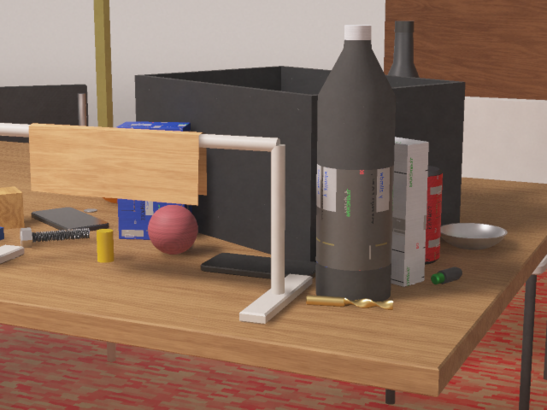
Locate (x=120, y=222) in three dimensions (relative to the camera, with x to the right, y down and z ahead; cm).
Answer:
(-21.8, 2.5, 145.1)

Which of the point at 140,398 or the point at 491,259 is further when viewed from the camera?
the point at 140,398

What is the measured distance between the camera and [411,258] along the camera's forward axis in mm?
1226

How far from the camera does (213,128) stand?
1.434 metres

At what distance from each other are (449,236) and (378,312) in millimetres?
293

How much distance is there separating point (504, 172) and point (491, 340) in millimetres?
692

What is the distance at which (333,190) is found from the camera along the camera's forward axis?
3.738 ft

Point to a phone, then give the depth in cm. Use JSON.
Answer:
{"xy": [69, 219], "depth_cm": 154.1}

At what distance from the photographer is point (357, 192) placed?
1.131 m

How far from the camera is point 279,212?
3.724ft

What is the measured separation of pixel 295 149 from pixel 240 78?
41.6cm

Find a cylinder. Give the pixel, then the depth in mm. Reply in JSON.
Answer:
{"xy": [105, 245], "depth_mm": 1328}

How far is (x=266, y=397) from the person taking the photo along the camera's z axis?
2.980 metres

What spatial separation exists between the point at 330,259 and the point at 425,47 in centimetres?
491.7

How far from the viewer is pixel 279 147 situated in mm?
1120

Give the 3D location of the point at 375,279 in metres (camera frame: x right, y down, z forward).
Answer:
(0.116, 0.085, 1.158)

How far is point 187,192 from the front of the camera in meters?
1.161

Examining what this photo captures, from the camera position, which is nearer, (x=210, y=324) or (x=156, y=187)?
(x=210, y=324)

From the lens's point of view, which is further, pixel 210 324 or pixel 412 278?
pixel 412 278
